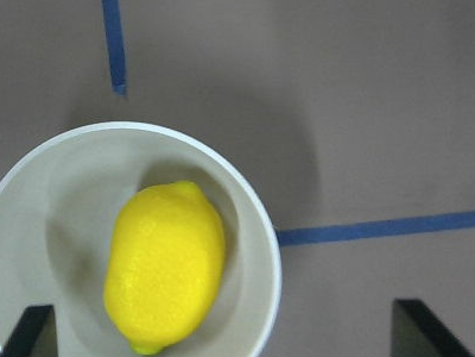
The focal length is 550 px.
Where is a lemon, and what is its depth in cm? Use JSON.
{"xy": [168, 239], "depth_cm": 29.2}
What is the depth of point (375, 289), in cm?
33.0
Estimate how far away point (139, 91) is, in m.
0.327
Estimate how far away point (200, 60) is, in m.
0.321
